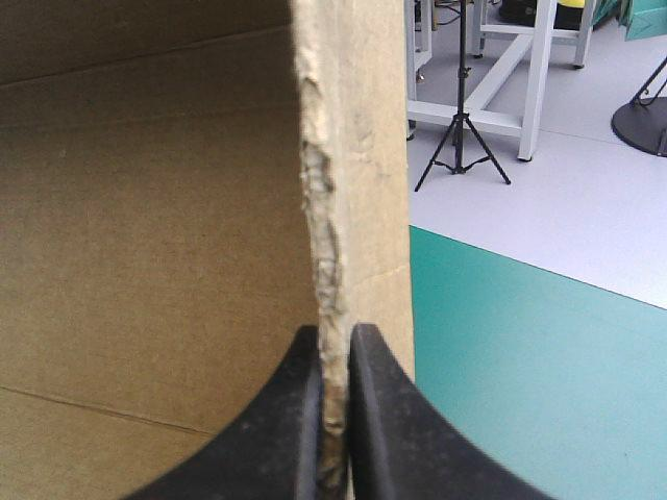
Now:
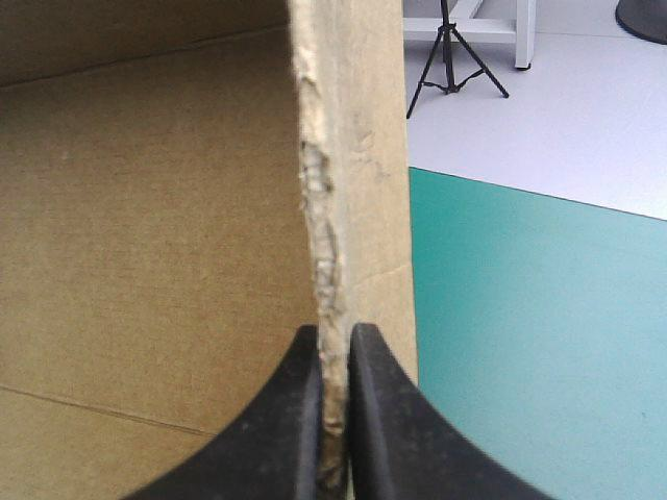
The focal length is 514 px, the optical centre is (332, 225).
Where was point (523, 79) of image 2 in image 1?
[524, 170]
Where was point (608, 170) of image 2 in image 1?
[597, 262]
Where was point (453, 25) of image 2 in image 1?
[467, 115]
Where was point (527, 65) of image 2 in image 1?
[529, 157]
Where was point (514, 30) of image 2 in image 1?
[520, 126]
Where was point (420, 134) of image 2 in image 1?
[427, 205]
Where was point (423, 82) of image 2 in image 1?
[434, 161]
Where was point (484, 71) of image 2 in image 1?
[489, 158]
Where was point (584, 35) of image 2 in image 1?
[582, 138]
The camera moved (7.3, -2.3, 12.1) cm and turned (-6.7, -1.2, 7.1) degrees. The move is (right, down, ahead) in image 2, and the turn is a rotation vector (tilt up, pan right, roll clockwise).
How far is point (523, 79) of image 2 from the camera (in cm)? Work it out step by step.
Match in image 1: (524, 170)
Lens distortion: small
Corrected for the turn = (524, 170) rotated by (6.7, 1.2, -7.1) degrees = (528, 83)
Parallax in x = 528 - 523 = 5 px, too small to triangulate
Depth ≈ 226.4 cm
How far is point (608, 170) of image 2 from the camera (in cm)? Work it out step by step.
Match in image 1: (597, 262)
Lens distortion: small
Corrected for the turn = (597, 262) rotated by (6.7, 1.2, -7.1) degrees = (610, 168)
Parallax in x = 610 - 608 = 2 px, too small to triangulate
Depth ≈ 181.7 cm
